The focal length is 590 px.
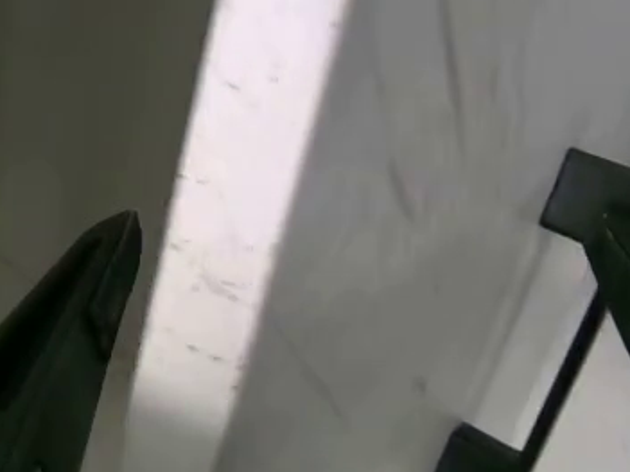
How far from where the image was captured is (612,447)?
1.735 ft

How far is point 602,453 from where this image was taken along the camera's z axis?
53.3cm

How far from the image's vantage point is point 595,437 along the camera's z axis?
21.15 inches

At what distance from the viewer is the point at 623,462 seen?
523 mm
